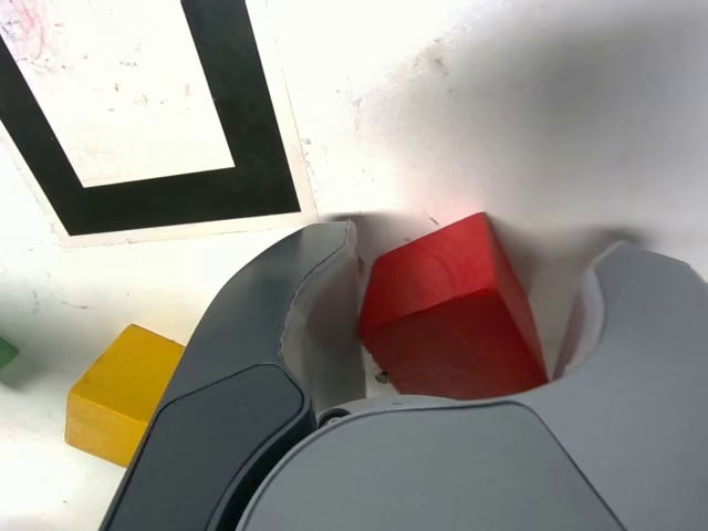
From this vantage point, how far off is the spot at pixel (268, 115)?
Approximately 13.0 cm
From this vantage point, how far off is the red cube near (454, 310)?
Approximately 11.2 cm
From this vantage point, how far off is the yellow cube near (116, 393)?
Approximately 16.5 cm
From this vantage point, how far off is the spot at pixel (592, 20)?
Approximately 10.4 cm
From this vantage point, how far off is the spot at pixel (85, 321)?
Approximately 19.6 cm
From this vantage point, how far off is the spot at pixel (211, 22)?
Approximately 11.8 cm
